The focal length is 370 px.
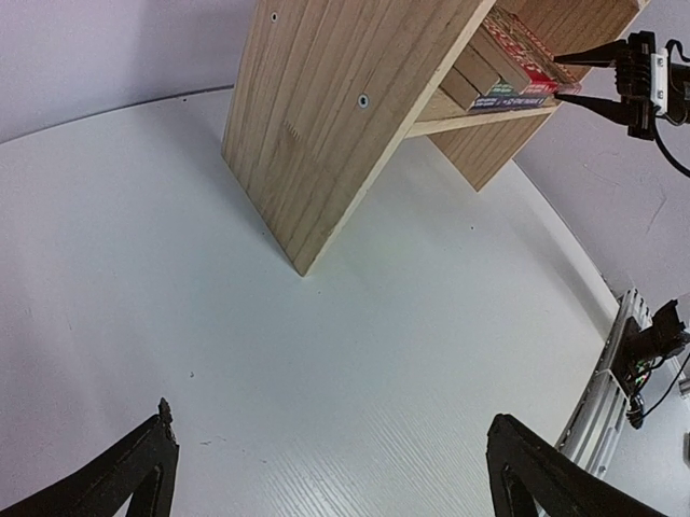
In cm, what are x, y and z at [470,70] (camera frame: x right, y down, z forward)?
(11.2, -15.1, 26.5)

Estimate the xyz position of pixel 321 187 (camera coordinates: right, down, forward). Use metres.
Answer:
(-0.011, -0.056, 0.314)

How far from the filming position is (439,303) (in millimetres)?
447

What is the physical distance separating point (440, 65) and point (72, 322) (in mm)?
359

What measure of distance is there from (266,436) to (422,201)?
392mm

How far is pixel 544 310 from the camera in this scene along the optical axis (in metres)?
0.522

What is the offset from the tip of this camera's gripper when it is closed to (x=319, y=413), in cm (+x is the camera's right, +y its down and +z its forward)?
(-1.4, 9.8, 23.0)

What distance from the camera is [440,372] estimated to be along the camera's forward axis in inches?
15.51

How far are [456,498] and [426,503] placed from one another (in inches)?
1.53

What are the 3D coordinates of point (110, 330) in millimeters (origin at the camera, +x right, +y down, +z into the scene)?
(-205, 71, 289)

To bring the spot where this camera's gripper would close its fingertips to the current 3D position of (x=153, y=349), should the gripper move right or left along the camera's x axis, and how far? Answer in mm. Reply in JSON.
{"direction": "left", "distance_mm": 164}

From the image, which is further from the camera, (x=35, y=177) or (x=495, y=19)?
(x=35, y=177)

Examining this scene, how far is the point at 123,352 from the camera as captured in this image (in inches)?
11.17

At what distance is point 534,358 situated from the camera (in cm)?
45.9

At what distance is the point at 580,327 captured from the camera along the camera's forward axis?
1.773 feet

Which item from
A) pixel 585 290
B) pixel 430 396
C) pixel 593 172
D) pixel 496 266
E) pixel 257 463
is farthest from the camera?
pixel 593 172

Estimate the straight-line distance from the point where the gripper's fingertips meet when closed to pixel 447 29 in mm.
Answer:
205

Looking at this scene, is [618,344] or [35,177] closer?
[35,177]

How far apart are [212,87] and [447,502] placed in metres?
0.651

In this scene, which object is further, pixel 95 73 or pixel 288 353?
pixel 95 73

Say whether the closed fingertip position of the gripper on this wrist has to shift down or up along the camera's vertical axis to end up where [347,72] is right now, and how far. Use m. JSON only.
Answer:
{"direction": "up", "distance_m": 0.182}

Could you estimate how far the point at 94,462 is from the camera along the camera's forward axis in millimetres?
62

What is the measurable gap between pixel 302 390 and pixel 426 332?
167mm

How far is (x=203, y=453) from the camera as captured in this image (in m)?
0.266

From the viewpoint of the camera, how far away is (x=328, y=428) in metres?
0.318

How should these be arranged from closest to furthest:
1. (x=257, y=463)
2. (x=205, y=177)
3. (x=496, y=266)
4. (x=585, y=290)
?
(x=257, y=463)
(x=205, y=177)
(x=496, y=266)
(x=585, y=290)

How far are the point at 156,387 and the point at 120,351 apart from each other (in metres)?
0.047
